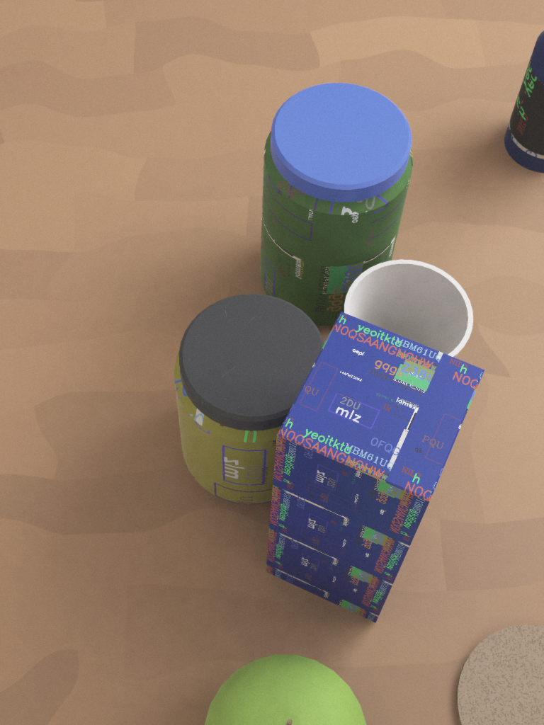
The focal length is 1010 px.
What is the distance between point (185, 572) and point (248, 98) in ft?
1.252

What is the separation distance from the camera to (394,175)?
0.569 meters

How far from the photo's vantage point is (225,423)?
20.88 inches

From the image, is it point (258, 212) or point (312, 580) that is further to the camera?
point (258, 212)

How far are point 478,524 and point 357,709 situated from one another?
0.157 meters

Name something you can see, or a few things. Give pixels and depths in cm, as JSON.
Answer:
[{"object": "box", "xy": [362, 461], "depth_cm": 43.0}]

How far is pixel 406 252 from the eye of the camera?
71.8cm

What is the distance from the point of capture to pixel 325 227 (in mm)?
586

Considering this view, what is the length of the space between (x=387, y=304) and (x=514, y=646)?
0.220 meters

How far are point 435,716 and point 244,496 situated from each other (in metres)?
0.163

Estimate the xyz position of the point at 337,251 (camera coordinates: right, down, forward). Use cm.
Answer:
(3.9, -6.6, 60.5)

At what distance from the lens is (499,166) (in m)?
0.760

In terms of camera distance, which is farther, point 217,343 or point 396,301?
point 396,301

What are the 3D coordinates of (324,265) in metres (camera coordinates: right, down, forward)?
(0.032, -0.060, 0.618)

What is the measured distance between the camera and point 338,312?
2.183ft

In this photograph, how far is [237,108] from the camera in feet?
2.561

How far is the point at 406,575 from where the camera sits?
1.971 ft

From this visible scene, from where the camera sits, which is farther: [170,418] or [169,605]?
[170,418]
